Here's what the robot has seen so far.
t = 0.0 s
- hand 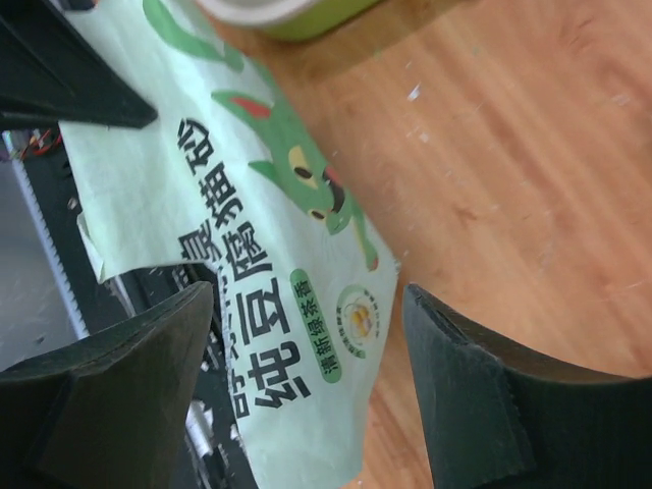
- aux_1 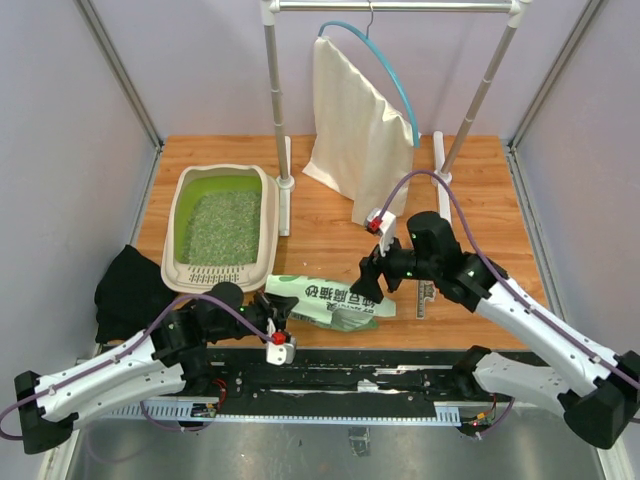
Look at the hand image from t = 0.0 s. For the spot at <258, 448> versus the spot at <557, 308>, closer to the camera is the spot at <258, 448>.
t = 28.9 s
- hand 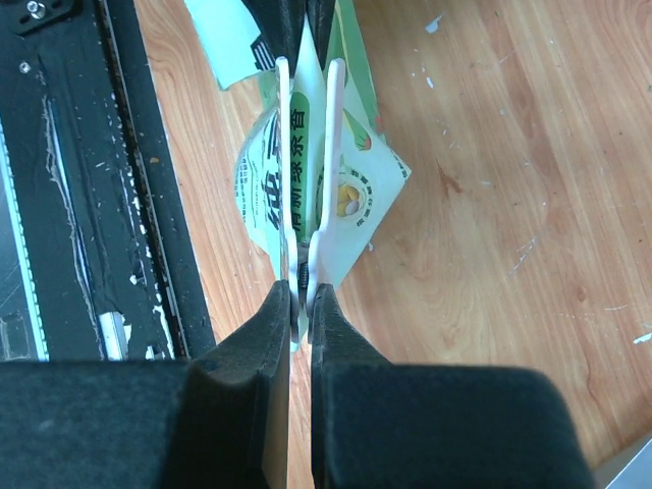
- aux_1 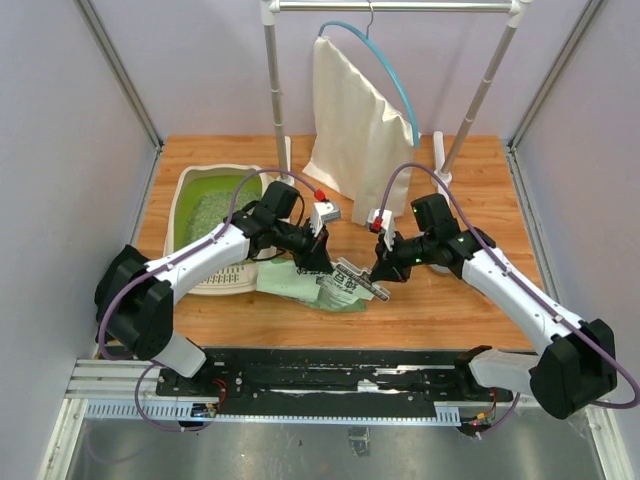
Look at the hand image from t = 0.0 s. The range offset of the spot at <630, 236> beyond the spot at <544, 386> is 24.0 cm.
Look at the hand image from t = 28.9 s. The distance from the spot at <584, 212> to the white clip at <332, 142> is 20.6 cm.
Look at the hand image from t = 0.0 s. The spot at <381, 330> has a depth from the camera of 23.1 cm.
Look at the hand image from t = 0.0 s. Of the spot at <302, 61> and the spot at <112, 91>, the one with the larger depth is the spot at <302, 61>.
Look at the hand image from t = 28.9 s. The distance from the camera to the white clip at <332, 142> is 14.0 cm.
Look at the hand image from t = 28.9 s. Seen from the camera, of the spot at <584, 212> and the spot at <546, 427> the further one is the spot at <584, 212>.
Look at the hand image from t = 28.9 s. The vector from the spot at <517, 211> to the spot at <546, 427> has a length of 26.6 cm.
